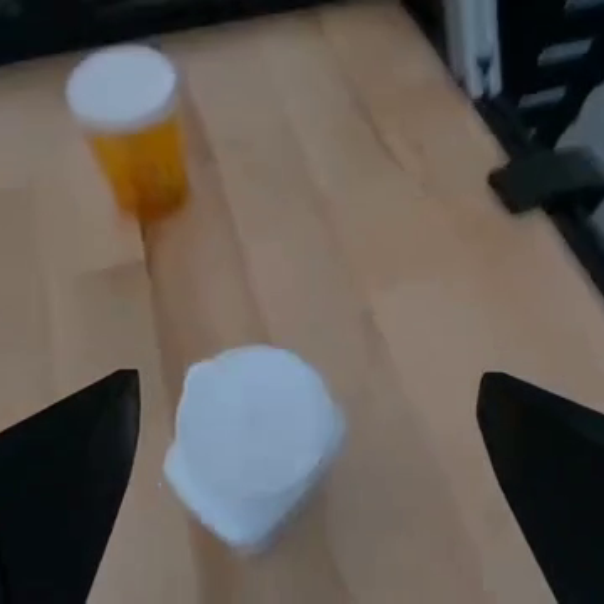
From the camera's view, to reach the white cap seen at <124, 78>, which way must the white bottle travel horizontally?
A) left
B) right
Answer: A)
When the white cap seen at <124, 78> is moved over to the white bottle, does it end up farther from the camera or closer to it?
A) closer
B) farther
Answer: A)
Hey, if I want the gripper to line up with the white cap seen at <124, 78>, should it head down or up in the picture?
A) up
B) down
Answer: A)
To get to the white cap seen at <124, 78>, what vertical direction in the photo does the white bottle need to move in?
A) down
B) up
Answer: B)
